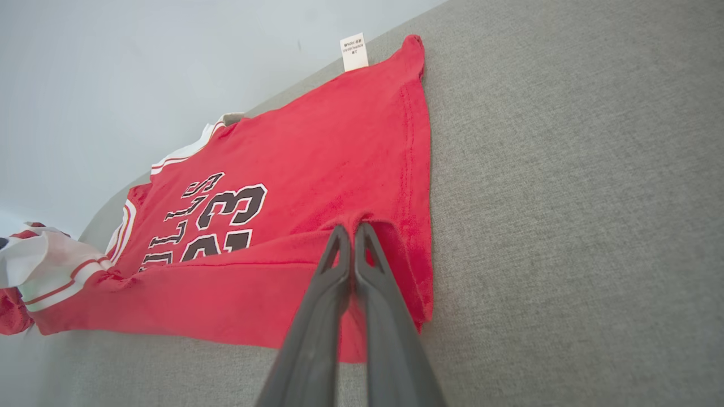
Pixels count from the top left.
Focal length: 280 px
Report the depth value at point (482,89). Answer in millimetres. Approx. 195 mm
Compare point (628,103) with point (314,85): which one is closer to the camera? Point (628,103)
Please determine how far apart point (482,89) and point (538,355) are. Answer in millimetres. Approx. 167 mm
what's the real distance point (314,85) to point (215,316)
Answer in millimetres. Approx. 275 mm
